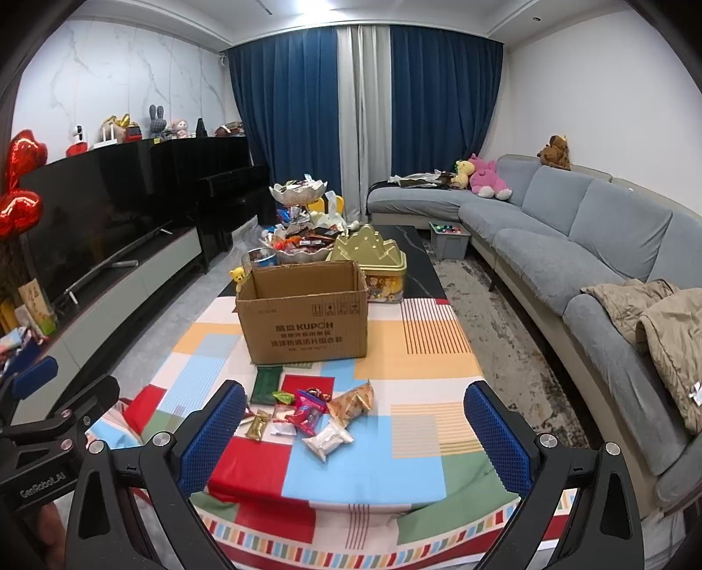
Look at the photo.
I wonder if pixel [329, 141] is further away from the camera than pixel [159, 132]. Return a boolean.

True

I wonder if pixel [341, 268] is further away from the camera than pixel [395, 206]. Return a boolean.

False

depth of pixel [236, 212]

210 centimetres or so.

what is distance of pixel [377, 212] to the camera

I'd say 210 centimetres.

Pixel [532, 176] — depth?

I'd estimate 177 centimetres.

